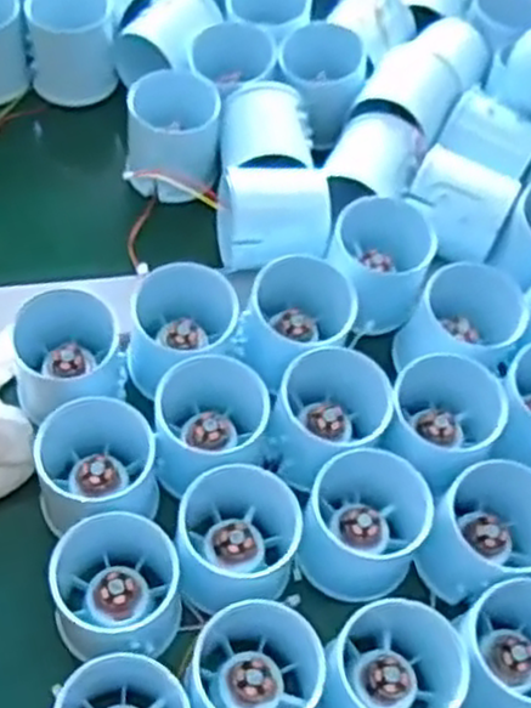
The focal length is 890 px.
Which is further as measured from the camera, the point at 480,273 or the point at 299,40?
the point at 299,40

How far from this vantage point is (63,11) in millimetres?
553

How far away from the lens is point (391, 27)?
573 mm

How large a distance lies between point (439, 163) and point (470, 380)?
12.9 cm

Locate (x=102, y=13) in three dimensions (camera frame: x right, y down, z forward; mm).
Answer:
(-101, -208, 559)

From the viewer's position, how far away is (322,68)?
55.0cm

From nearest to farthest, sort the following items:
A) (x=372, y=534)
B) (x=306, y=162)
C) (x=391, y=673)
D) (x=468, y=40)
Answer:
(x=391, y=673) → (x=372, y=534) → (x=306, y=162) → (x=468, y=40)

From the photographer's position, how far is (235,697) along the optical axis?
35.6cm

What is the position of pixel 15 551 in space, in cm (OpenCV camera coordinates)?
(-11.8, 9.4, 40.7)

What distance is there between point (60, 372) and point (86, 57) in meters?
0.243

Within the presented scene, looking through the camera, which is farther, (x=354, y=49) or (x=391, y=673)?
(x=354, y=49)

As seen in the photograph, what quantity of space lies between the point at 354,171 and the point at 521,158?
98 mm

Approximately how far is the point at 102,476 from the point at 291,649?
0.371 ft

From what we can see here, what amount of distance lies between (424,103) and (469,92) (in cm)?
2.9

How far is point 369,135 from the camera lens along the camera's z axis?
1.677 ft

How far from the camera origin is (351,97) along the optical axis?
0.541 metres

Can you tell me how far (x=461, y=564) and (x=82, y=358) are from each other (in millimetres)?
202

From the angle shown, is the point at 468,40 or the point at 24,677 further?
the point at 468,40

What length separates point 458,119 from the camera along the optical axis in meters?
0.532

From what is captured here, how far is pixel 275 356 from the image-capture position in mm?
434

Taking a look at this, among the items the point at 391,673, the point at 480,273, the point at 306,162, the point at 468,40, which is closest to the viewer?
the point at 391,673

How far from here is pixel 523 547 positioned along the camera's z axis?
1.363 ft

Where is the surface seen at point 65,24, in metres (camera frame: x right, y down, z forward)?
(-0.123, -0.201, 0.555)
